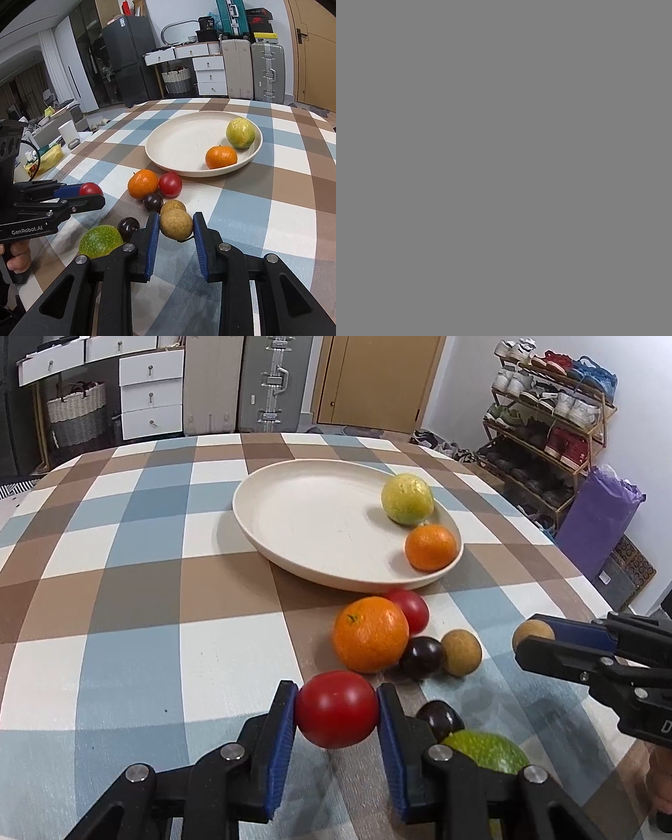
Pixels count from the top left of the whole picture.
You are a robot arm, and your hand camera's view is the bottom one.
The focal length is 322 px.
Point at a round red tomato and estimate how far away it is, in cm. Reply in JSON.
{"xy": [338, 716], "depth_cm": 10.4}
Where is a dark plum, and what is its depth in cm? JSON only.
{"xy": [422, 656], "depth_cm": 17.3}
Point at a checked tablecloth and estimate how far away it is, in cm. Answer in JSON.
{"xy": [137, 595], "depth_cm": 19.3}
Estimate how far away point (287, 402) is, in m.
1.550
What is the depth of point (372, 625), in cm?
16.4
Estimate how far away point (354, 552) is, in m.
0.256
